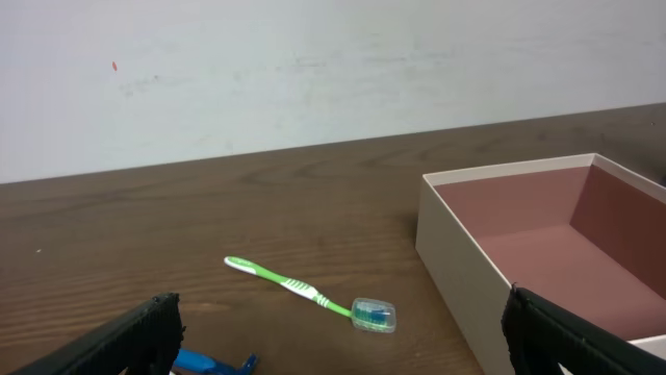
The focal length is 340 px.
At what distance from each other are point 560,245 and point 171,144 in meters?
0.587

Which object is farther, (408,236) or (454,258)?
(408,236)

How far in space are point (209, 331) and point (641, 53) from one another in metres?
0.906

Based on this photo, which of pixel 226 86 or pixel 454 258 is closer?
pixel 454 258

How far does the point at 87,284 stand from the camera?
1.134 ft

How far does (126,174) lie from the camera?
1.857 feet

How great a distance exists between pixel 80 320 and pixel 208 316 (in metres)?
0.120

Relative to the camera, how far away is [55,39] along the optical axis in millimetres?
477

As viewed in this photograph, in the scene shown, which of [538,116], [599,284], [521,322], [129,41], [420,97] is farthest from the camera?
[538,116]

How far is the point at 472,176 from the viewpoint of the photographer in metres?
0.334

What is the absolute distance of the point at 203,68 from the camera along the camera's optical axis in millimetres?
531

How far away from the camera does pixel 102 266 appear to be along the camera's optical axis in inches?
14.56

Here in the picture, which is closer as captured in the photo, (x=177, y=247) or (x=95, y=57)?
(x=177, y=247)

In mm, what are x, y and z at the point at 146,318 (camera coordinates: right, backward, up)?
(-46, -81, -31)

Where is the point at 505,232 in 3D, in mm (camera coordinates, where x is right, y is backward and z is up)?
(192, -380, -50)

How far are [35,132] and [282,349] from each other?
551 mm

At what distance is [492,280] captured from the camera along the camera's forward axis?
222 millimetres

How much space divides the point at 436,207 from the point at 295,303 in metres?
0.155

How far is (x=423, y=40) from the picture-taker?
57.2cm

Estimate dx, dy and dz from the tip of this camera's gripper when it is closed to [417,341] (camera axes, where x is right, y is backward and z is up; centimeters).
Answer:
(6.8, -17.8, -9.0)

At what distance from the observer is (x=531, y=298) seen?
0.263 ft

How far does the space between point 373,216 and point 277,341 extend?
197mm

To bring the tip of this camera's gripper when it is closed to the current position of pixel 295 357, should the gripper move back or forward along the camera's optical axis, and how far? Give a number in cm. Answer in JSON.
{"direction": "forward", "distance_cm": 17.1}

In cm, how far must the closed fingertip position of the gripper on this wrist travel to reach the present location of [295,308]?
22.8

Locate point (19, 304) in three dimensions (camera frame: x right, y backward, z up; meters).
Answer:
(-0.309, -0.328, -0.114)

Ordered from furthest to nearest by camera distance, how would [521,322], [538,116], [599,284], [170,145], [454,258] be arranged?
[538,116]
[170,145]
[599,284]
[454,258]
[521,322]

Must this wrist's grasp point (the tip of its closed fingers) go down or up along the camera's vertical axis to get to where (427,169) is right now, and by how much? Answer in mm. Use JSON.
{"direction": "up", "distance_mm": 63}
